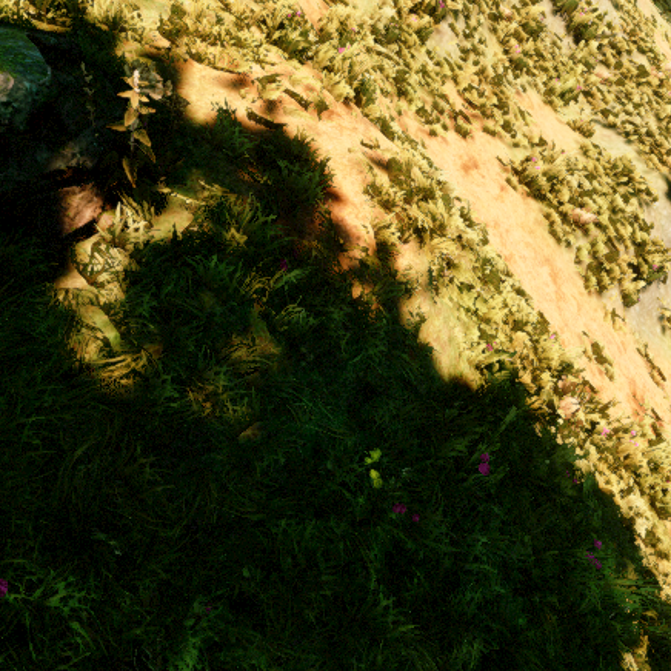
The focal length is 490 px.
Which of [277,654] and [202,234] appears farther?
[202,234]

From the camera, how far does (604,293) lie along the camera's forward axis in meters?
8.58

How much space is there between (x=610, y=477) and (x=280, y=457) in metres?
4.59

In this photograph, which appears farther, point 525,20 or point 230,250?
point 525,20

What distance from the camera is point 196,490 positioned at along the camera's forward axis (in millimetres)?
2130

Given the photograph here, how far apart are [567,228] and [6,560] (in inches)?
340

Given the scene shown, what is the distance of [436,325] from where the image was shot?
3371 millimetres

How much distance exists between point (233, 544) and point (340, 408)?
2.94 ft

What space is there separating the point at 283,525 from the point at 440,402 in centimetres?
139

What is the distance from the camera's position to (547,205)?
8.54 metres

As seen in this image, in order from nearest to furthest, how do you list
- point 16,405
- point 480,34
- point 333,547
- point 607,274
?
1. point 16,405
2. point 333,547
3. point 607,274
4. point 480,34

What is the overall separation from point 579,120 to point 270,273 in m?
9.66

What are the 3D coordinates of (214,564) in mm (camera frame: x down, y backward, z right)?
(986, -2018, -524)

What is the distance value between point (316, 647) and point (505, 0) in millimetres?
12437

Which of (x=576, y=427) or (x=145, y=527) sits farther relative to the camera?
(x=576, y=427)

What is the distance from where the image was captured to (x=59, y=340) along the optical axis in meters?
2.06

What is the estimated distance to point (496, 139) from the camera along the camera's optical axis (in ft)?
28.2

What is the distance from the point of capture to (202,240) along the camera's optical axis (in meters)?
2.55

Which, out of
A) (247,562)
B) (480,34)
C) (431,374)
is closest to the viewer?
(247,562)

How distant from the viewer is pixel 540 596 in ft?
9.88

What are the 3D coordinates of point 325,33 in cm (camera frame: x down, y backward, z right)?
(-360, -617, -16)

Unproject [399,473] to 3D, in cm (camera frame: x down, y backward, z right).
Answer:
(72, -253, 32)

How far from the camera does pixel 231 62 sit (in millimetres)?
3602
